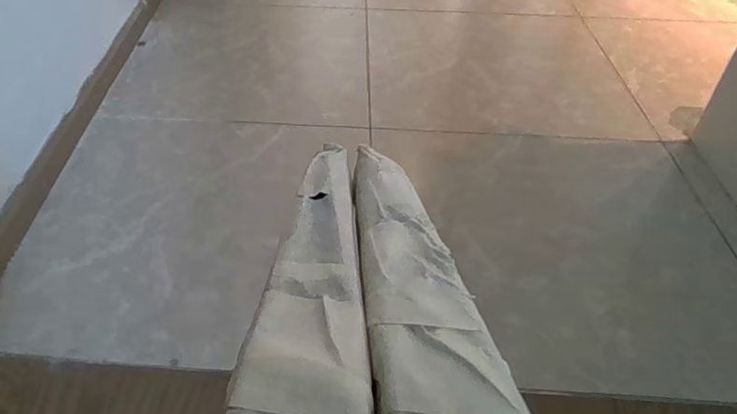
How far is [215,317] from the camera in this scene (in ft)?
2.954

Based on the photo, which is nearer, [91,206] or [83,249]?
[83,249]

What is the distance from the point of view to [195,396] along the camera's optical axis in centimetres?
79.8

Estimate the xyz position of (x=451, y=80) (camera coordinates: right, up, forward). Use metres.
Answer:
(0.192, 0.301, 1.495)

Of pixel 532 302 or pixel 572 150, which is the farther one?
pixel 572 150

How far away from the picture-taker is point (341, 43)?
1.602 meters

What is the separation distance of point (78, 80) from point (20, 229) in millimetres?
376

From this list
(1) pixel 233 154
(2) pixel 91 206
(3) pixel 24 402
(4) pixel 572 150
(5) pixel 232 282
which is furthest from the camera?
(4) pixel 572 150

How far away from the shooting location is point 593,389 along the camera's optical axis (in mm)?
885

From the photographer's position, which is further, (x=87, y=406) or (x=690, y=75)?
(x=690, y=75)

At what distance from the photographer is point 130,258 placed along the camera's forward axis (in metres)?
0.968

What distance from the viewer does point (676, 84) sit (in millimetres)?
1558

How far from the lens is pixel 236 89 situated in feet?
4.551

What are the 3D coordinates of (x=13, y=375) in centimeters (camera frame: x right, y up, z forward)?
(-49.0, -23.5, 79.0)

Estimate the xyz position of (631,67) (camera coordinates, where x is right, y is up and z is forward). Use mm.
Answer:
(643, 347, 1603)

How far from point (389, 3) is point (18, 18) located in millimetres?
1109

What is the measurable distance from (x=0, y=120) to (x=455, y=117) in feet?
2.965

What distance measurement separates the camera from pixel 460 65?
155.5cm

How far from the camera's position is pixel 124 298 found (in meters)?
0.904

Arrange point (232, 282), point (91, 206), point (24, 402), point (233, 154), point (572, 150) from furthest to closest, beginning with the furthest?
point (572, 150), point (233, 154), point (91, 206), point (232, 282), point (24, 402)

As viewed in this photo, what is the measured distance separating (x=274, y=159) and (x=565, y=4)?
1135 mm

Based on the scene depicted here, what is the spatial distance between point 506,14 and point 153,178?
115.3cm

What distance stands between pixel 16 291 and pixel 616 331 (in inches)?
36.07
